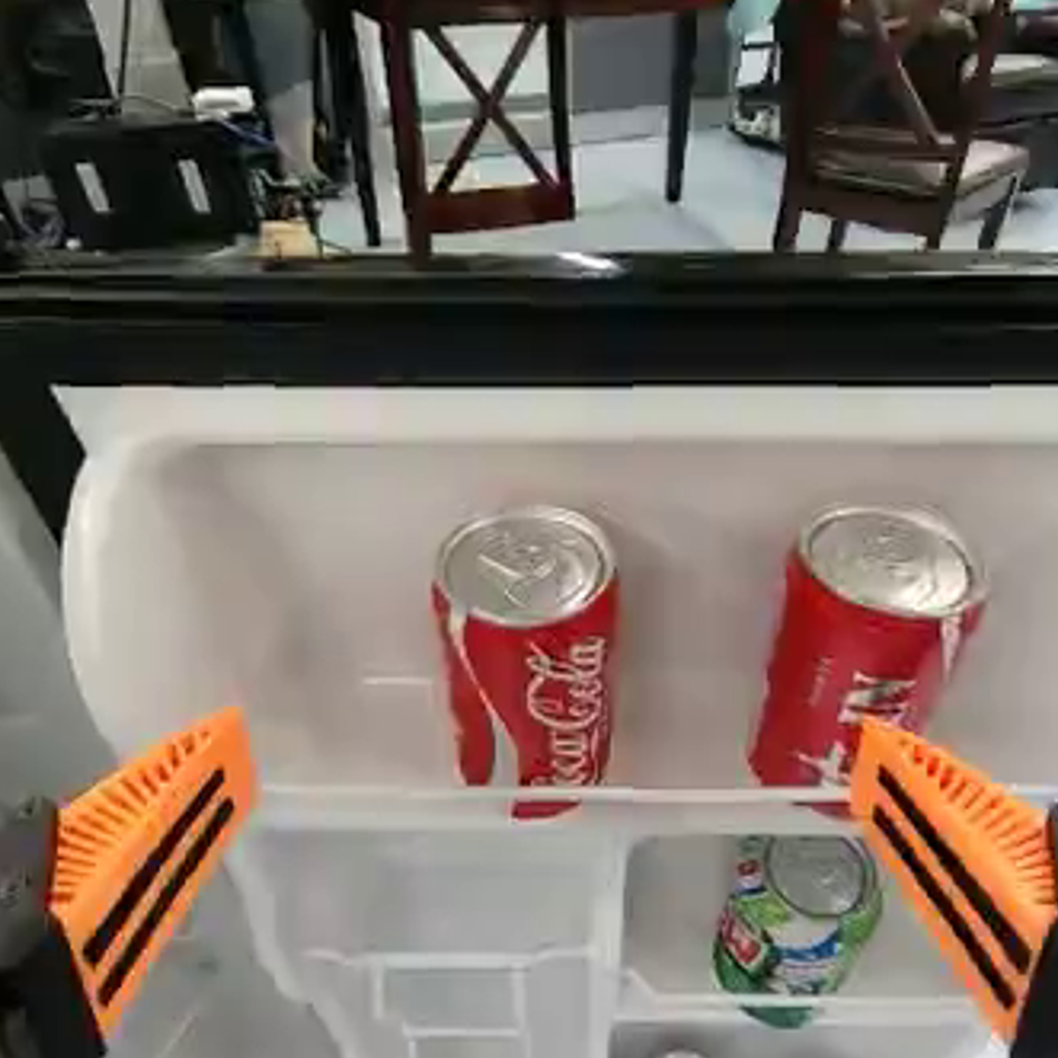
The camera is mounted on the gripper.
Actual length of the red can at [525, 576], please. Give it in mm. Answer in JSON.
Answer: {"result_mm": 94}
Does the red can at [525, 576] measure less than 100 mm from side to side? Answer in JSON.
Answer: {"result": true}
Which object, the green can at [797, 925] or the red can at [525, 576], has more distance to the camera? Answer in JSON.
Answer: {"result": "green can"}
